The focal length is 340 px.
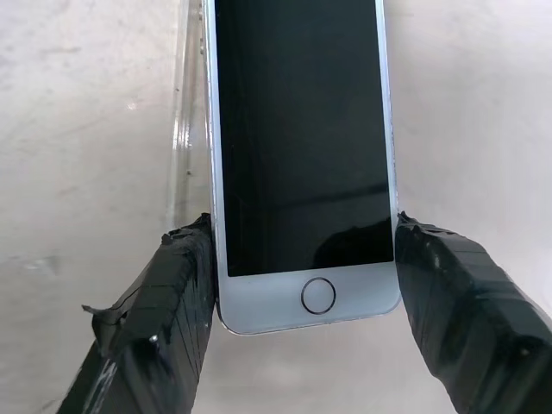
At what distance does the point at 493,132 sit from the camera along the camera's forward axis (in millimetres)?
129

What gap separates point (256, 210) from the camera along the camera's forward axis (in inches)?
3.64

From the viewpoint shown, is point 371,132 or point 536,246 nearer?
point 371,132

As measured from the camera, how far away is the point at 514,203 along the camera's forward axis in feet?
0.42

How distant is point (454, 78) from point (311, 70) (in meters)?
0.07

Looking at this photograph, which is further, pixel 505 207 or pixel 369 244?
pixel 505 207

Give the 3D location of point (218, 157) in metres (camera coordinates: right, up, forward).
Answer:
(-0.014, 0.013, 0.091)

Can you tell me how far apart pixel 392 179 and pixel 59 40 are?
0.12m

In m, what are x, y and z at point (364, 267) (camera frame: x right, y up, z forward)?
(0.027, -0.018, 0.098)

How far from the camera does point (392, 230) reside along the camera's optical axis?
0.10m

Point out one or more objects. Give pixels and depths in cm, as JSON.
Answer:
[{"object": "white smartphone", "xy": [298, 137], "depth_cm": 9.5}]

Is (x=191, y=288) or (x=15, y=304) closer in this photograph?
(x=191, y=288)

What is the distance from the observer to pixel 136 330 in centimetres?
5.8

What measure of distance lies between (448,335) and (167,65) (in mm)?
112

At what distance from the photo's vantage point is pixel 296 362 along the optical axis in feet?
0.37

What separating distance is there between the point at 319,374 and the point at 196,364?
5.4 centimetres

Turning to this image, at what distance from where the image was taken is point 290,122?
0.311 feet

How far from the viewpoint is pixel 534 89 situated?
0.431ft
